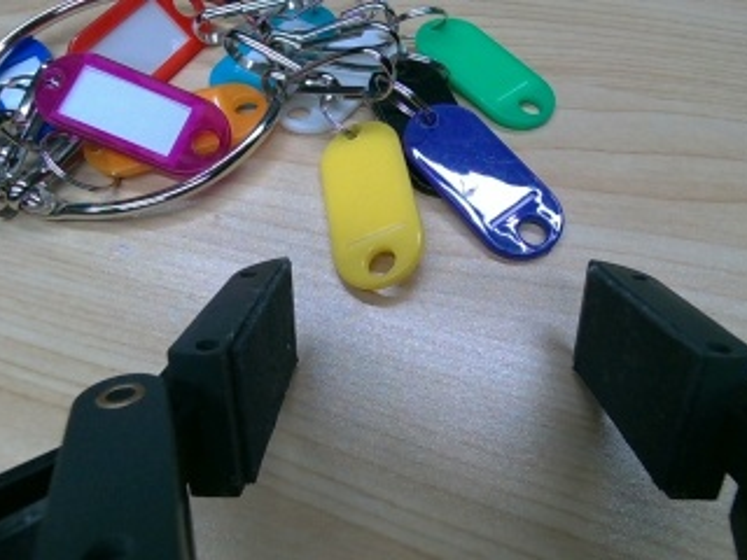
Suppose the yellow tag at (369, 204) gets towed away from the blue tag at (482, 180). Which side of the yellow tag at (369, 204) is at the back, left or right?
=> right
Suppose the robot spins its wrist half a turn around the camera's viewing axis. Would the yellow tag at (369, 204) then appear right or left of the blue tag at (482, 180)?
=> right
